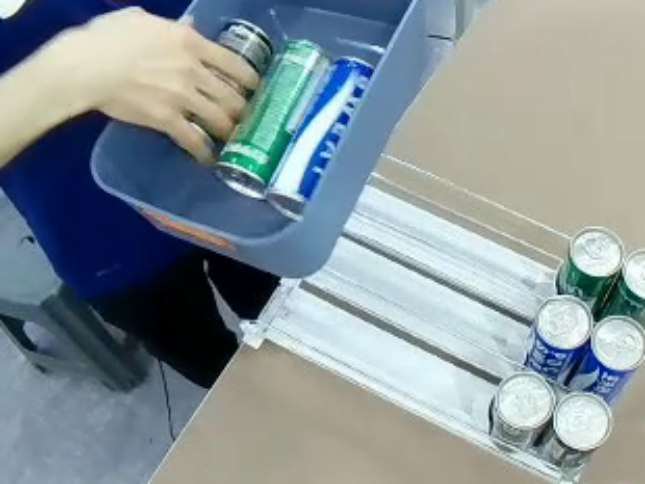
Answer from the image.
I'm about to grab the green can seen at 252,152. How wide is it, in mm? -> around 42 mm
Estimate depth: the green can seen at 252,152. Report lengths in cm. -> around 56.6 cm
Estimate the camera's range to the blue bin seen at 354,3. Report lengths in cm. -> around 65.6 cm
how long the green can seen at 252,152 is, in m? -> around 0.138 m
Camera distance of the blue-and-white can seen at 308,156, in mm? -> around 580 mm
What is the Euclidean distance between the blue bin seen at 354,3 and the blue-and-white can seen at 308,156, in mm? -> around 177 mm
